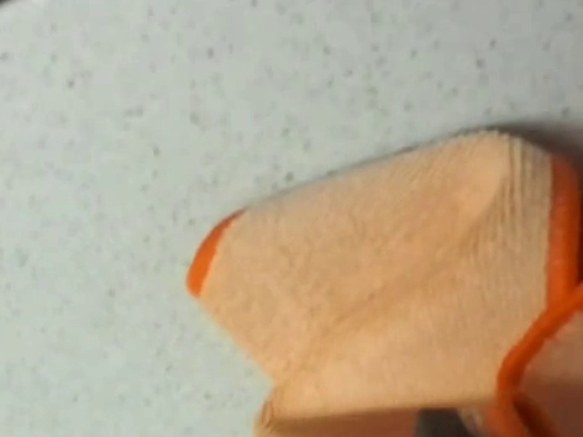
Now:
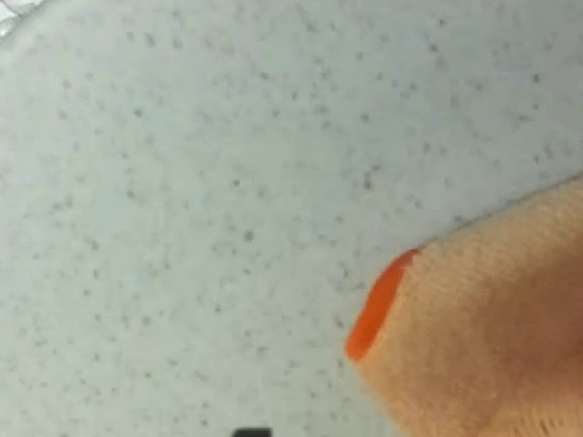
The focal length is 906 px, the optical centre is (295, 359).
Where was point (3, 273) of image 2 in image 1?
[76, 157]
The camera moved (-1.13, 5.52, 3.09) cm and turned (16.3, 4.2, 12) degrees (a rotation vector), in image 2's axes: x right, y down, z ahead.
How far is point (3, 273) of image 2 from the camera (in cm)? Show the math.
In image 1: (76, 157)
Lens distortion: small
Corrected for the turn = (76, 157) rotated by (-16.3, -4.2, -12) degrees = (-2, 472)
Parallax in y = 472 − 273 = 199 px
Pixels from centre = 472 − 359 = 113 px
Depth = (focal length × move down − pixels from centre × move ahead) / parallax = (906 × 5.52 − 113 × 3.09) / 199 = (5001.12 − 349.17) / 199 = 4651.95 / 199 = 23.4 cm
